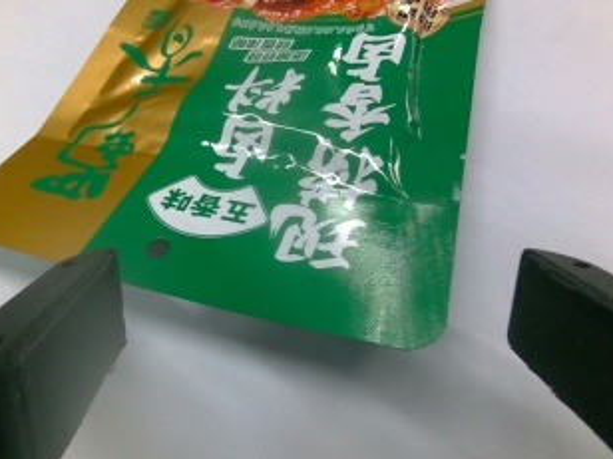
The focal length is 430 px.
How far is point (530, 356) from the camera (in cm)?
8.7
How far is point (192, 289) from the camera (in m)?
0.13
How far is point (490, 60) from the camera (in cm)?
16.8
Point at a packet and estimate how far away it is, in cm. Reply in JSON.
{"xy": [243, 153], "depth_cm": 15.6}
